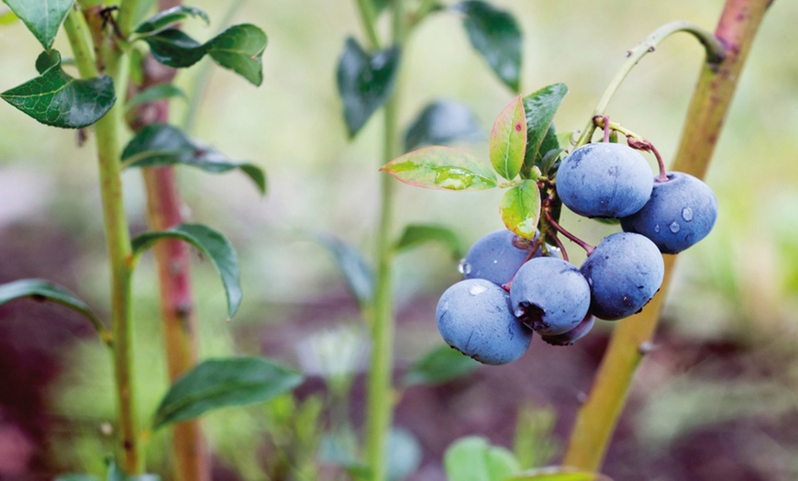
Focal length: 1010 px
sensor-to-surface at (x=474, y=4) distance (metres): 0.263
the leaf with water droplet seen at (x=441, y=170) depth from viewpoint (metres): 0.154
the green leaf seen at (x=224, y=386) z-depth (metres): 0.222
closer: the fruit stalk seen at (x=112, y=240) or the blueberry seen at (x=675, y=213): blueberry
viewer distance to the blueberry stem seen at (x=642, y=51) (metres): 0.156
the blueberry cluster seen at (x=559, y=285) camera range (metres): 0.147
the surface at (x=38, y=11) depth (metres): 0.147
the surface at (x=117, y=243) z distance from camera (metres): 0.201
